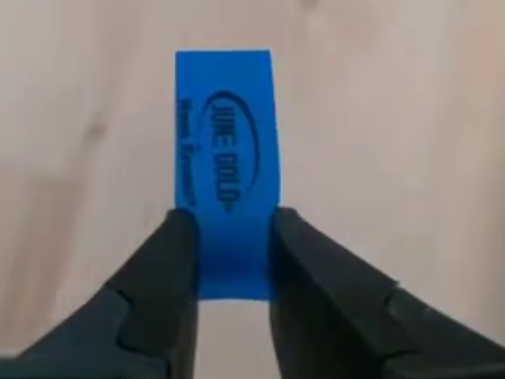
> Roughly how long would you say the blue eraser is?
4.8cm
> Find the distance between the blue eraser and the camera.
10.9cm
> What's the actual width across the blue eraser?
1.9cm
